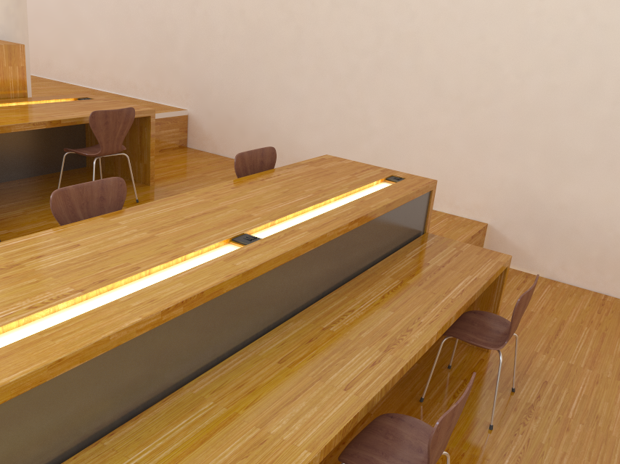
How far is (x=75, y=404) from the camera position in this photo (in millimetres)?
1717

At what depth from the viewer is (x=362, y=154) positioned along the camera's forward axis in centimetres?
557

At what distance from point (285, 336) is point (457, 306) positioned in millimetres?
858

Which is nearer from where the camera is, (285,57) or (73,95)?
(73,95)

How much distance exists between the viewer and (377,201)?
3.21 meters

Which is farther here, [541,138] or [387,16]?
[387,16]

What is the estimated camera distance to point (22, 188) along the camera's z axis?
481 centimetres

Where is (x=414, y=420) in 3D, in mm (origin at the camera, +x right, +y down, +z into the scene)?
(388, 704, 2367)

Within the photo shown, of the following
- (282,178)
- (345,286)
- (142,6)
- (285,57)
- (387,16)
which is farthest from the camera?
(142,6)

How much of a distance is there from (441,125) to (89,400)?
3.98m

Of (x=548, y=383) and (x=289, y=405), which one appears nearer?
(x=289, y=405)

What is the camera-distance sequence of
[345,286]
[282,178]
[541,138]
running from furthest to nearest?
1. [541,138]
2. [282,178]
3. [345,286]

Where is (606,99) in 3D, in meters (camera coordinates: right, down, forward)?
(2.08, -0.93, 4.46)

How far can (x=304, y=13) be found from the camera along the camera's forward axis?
5.54 m

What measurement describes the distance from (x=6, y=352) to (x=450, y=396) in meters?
2.27

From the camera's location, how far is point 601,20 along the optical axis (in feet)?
14.3

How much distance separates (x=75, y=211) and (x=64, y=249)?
0.46 m

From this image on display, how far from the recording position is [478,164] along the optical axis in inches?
199

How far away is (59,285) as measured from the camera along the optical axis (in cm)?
200

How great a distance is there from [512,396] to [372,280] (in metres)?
1.02

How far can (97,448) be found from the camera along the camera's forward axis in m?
1.77

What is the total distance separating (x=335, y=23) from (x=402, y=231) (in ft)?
8.51

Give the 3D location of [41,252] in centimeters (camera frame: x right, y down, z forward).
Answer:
(-91, 7, 222)
